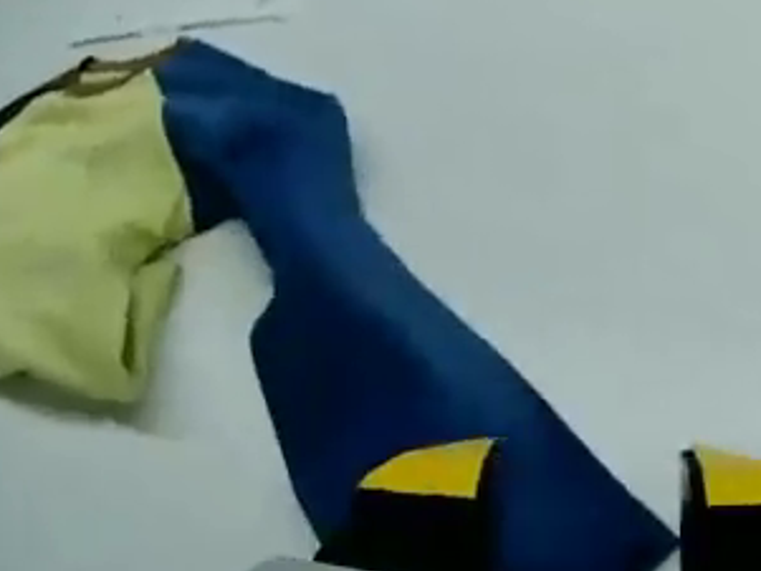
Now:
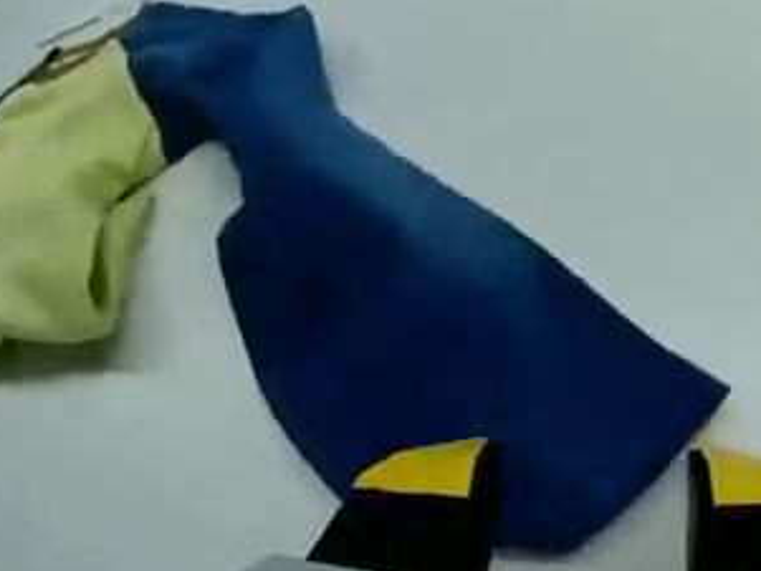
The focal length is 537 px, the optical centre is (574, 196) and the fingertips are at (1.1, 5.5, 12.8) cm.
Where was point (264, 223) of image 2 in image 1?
[291, 327]
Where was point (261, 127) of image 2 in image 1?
[291, 224]
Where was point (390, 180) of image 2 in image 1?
[412, 309]
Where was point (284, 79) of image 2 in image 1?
[314, 176]
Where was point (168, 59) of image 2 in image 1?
[201, 122]
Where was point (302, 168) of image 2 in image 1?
[330, 278]
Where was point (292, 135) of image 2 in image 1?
[321, 239]
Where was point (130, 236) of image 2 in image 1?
[158, 304]
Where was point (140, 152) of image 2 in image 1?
[169, 219]
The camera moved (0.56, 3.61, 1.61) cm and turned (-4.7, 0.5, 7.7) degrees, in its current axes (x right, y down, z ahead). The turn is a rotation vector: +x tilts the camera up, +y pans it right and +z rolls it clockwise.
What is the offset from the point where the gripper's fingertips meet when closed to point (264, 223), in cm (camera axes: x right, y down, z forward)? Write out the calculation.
Match in image 1: (291, 327)
Lens distortion: too large to triangulate
Estimated depth: about 14.8 cm
Right of the camera: about -9.7 cm
Down from the camera: about 0.9 cm
Offset = (right, down, depth) - fingertips = (-9.7, 0.9, 14.8) - (1.1, 5.5, 12.8) = (-10.8, -4.6, 2.0) cm
Would closing now pinch that exact spot? no
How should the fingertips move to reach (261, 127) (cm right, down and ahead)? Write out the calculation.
Match in image 1: (291, 224)
Lens distortion: too large to triangulate
Estimated depth: about 16.8 cm
Right of the camera: about -11.2 cm
Down from the camera: about -2.5 cm
Offset = (right, down, depth) - fingertips = (-11.2, -2.5, 16.8) - (1.1, 5.5, 12.8) = (-12.3, -8.0, 4.0) cm
Would closing now pinch that exact spot? no
